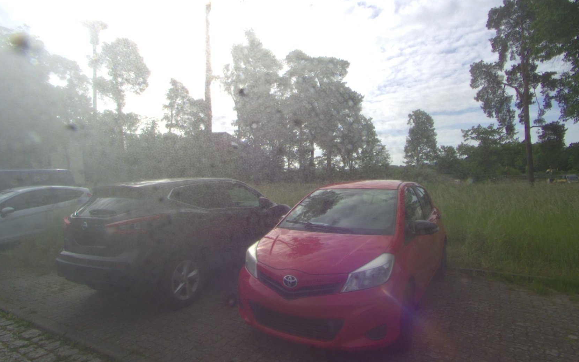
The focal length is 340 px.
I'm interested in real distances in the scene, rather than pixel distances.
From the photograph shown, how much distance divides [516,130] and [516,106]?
107 inches

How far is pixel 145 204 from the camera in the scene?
399 cm

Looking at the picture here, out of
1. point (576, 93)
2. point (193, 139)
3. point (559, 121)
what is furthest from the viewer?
point (193, 139)

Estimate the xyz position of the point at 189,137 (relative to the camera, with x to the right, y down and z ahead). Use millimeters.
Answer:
(-20132, -8473, 68480)

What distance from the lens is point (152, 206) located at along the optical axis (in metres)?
4.10

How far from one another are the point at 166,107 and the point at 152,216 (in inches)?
2864

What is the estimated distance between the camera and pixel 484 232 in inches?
262

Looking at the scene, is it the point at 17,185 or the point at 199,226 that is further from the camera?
the point at 17,185

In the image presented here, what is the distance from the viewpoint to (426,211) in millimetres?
4340

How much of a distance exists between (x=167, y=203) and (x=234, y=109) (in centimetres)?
4797

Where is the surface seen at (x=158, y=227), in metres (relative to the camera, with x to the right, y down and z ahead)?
(-1.52, 0.52, 3.95)

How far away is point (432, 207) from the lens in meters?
5.04

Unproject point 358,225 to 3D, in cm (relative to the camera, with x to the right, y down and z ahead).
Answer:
(98, 60, 489)

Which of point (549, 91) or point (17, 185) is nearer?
point (17, 185)

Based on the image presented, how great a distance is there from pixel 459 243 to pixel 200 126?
6764 centimetres

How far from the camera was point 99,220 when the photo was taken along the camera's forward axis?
397cm

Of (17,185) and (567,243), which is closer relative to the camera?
(567,243)

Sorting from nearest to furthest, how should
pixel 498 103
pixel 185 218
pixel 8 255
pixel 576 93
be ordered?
pixel 185 218 → pixel 8 255 → pixel 576 93 → pixel 498 103

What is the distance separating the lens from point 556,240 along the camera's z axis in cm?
563

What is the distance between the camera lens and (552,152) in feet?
114

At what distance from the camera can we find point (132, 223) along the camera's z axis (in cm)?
382

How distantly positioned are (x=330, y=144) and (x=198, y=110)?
1188 inches

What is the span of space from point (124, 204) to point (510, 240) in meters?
5.95
